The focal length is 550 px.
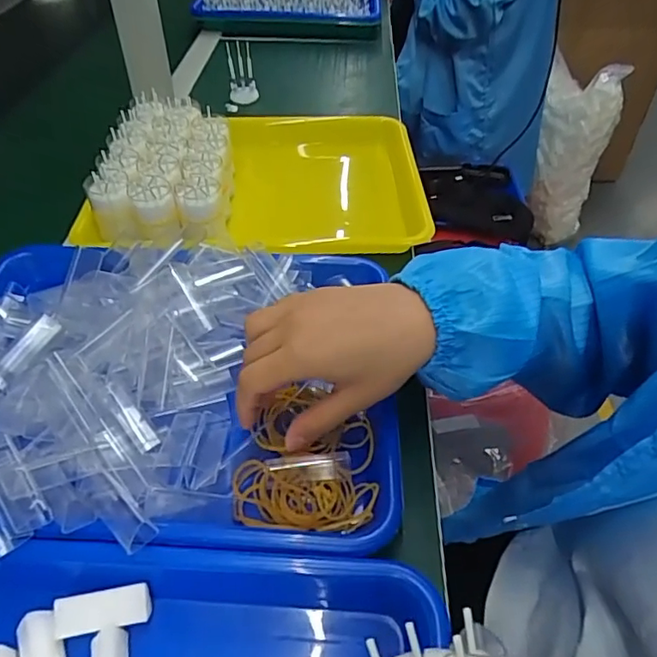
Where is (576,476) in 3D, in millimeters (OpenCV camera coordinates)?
(169, 100, 377)

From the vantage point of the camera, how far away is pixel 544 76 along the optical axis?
125.5 centimetres

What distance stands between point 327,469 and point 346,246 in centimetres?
21.8

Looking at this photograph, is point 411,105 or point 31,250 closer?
point 31,250

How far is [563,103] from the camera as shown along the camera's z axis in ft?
4.826

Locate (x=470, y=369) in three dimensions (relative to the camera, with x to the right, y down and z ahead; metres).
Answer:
(0.085, 0.024, 0.329)

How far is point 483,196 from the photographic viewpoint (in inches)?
45.52

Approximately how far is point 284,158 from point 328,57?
1.034ft

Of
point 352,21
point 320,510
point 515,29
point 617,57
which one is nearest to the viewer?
point 320,510

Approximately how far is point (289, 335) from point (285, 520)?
0.110 meters

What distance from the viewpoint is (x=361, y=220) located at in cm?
71.5

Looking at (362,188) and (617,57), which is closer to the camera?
(362,188)

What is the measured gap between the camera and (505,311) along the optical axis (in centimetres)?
31.7

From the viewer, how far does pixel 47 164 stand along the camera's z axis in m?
1.186

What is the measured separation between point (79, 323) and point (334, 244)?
226 millimetres

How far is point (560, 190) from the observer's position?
153.4 centimetres

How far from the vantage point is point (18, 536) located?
30.4 centimetres

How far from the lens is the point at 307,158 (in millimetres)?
666

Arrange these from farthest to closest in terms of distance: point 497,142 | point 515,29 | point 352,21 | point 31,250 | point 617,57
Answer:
1. point 617,57
2. point 497,142
3. point 515,29
4. point 352,21
5. point 31,250

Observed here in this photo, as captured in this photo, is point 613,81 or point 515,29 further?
point 613,81

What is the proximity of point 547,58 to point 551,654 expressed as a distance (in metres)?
1.264

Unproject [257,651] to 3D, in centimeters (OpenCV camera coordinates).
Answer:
(-3.9, 17.6, 30.9)
